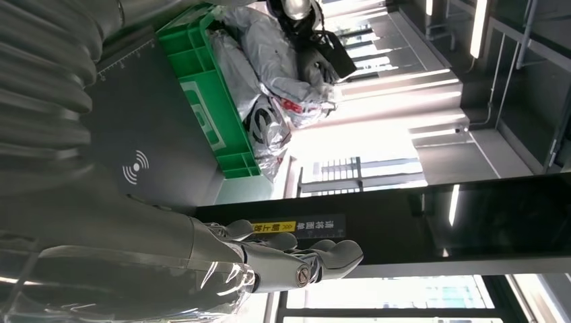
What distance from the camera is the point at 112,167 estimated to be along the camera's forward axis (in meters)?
0.42

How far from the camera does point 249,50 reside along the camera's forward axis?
2.038 feet

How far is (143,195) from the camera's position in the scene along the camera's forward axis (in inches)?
18.49

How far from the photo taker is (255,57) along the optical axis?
24.25 inches
